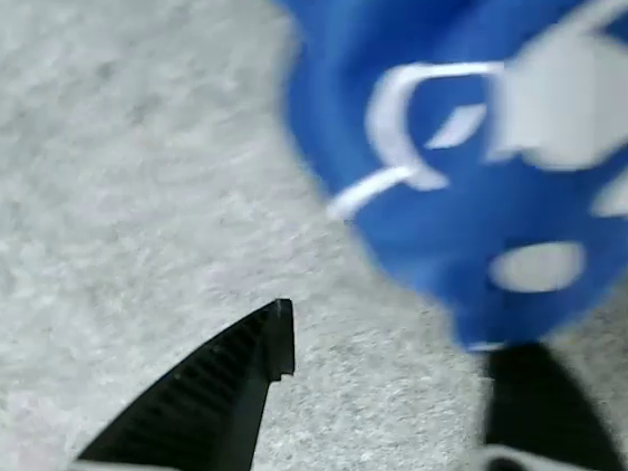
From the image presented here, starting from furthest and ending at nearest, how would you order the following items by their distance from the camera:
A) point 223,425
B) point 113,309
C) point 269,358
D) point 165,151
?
point 113,309 > point 165,151 > point 269,358 > point 223,425

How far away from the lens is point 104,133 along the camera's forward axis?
5.81 inches

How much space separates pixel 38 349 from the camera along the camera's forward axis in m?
0.189

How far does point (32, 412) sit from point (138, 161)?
4.91 inches

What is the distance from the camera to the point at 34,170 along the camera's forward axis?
0.501 ft

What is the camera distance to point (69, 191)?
0.514ft

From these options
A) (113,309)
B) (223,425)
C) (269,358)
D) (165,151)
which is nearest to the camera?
(223,425)

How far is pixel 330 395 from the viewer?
8.27 inches

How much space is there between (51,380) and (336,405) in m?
0.113

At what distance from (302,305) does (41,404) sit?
11.5 centimetres

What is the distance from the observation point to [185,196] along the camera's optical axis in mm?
160

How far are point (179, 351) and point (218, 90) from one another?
0.101 meters

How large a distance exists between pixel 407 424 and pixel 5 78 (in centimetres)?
19.6

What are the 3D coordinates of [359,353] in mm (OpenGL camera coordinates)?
(18, -46, -199)

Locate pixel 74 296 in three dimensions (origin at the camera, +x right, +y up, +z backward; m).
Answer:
(-0.084, -0.021, -0.177)

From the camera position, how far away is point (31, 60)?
0.138 meters

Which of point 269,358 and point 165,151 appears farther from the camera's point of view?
point 165,151

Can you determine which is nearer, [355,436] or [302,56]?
[302,56]

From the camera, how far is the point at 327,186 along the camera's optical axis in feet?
0.526

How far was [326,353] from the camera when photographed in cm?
19.8

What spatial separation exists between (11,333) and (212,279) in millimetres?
77

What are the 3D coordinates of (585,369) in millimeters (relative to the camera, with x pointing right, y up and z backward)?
(111, -55, -209)

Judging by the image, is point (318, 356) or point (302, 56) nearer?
point (302, 56)
